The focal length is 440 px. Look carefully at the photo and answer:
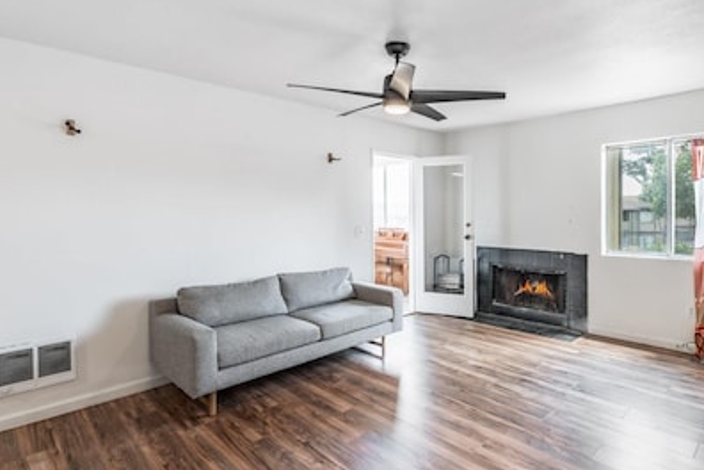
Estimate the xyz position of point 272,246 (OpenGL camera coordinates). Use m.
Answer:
(-0.70, -0.10, -4.36)

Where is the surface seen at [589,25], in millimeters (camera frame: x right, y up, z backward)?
(1399, 1225, -2367)

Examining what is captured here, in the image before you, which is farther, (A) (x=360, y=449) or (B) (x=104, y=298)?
(B) (x=104, y=298)

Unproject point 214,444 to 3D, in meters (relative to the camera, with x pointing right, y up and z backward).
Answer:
(-0.77, -1.22, -2.80)

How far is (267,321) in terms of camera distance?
3.73 metres

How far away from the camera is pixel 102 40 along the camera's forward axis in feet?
9.88

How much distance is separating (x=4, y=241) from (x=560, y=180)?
479 centimetres

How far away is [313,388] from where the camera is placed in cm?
353

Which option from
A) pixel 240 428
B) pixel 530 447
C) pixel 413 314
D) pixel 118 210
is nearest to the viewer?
pixel 530 447

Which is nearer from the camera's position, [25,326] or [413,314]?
[25,326]

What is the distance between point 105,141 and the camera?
3437 mm

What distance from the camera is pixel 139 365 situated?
367 centimetres

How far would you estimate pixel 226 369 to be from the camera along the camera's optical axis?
3.19 meters

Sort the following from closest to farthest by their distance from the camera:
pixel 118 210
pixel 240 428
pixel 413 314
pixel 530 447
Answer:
pixel 530 447 → pixel 240 428 → pixel 118 210 → pixel 413 314

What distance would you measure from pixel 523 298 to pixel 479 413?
8.43 feet

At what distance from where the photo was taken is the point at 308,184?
15.0 ft

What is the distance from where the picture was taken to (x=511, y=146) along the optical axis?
513cm

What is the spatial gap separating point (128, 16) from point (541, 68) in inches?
108

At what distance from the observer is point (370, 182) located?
199 inches

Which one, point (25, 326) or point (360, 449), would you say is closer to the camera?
point (360, 449)

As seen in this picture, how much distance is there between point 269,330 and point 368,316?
0.92 m

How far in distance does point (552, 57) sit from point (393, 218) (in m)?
4.71

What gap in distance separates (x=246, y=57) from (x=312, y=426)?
8.31 ft
